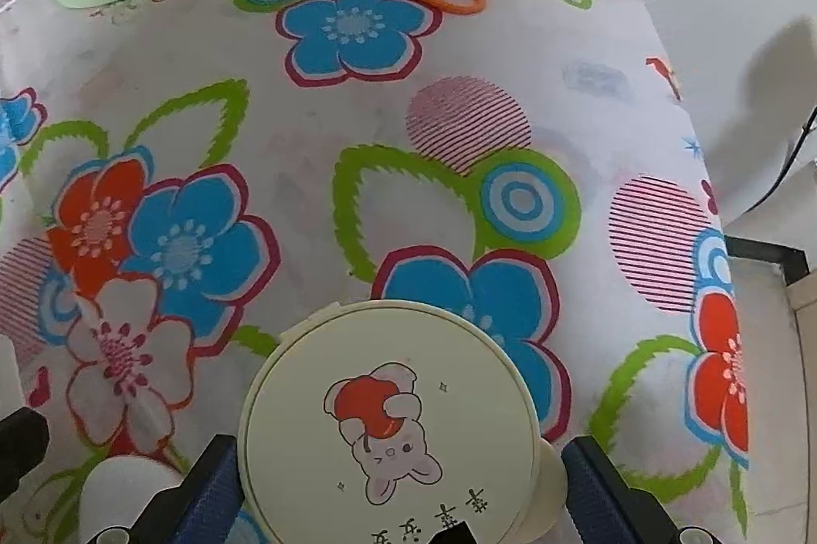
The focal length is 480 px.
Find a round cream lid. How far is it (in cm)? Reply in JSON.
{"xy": [389, 424], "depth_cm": 11.1}
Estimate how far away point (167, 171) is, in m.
0.185
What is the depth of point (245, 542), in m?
0.143
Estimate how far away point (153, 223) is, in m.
0.177
